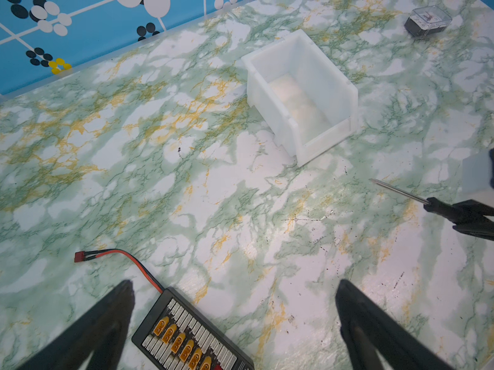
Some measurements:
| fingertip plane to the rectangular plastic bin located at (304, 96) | 352 mm |
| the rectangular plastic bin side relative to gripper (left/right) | right |
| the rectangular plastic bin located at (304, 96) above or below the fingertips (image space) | above |
